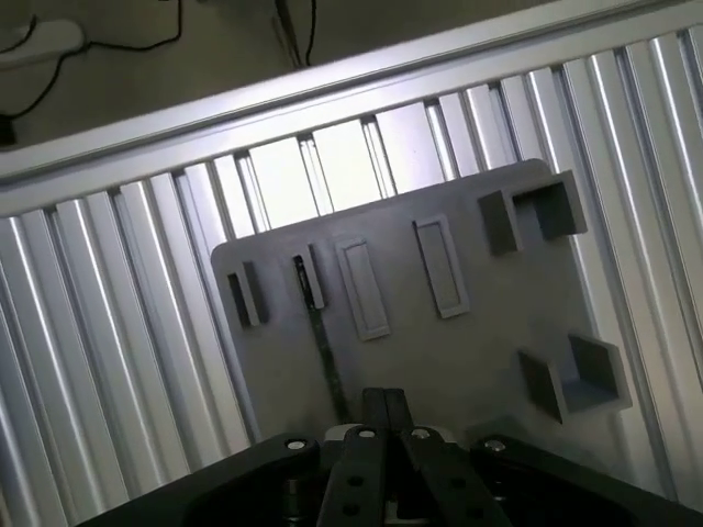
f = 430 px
Input: So which is further, pixel column 569, row 414 or pixel column 696, row 201? Answer in a sentence.
Output: Given pixel column 569, row 414 and pixel column 696, row 201, the farther one from the lens is pixel column 696, row 201.
Input: What is the direct line distance between pixel column 187, row 115 and pixel column 528, row 349? Answer in a sentence.
Output: The actual distance between pixel column 187, row 115 and pixel column 528, row 349 is close to 244 mm.
Input: Find the depth of pixel column 41, row 159. Answer in a sentence.
Output: The distance from the camera to pixel column 41, row 159 is 254 mm.
Input: Please report the distance between the lens and pixel column 533, row 294. Answer in a sentence.
Output: Measured from the camera, pixel column 533, row 294 is 256 mm away.
